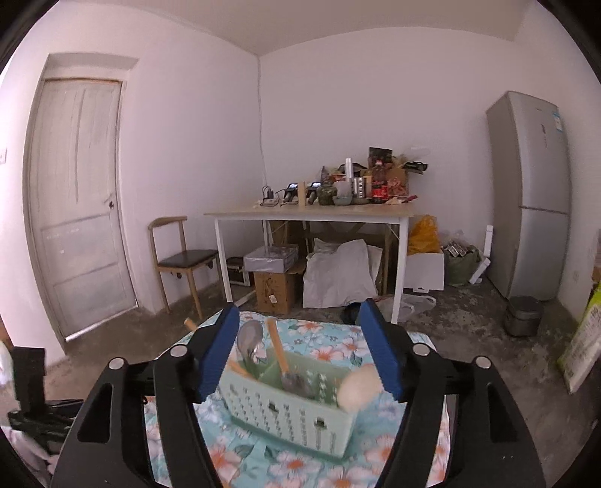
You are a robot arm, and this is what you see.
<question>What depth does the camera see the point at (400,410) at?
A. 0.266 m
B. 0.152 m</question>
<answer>A</answer>
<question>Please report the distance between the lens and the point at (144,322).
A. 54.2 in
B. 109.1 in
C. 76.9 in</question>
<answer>A</answer>
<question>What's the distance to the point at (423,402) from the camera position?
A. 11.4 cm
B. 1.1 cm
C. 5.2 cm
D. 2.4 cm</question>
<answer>C</answer>
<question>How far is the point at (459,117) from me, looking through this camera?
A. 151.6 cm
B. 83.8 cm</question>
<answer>A</answer>
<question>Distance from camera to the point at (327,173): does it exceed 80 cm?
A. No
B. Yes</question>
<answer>B</answer>
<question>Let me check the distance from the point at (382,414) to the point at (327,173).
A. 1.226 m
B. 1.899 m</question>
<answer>B</answer>
